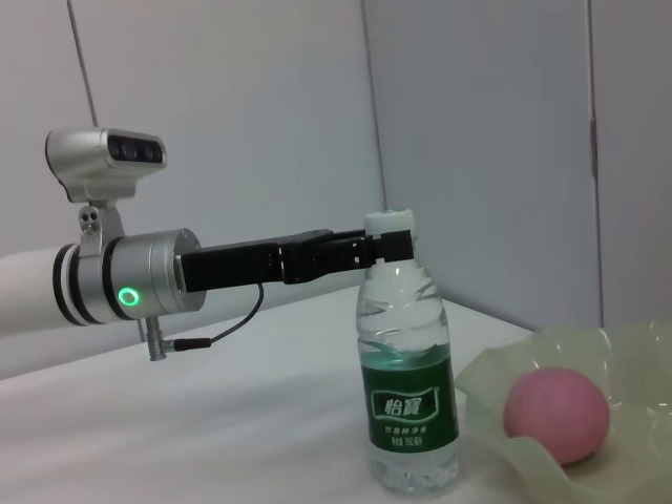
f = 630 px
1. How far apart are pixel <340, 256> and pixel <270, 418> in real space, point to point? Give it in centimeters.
21 cm
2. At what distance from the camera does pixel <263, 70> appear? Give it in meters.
0.81 m
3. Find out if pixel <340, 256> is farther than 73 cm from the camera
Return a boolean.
False
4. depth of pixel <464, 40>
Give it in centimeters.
67 cm
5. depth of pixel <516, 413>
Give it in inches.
16 in
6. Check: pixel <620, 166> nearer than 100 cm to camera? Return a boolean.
True
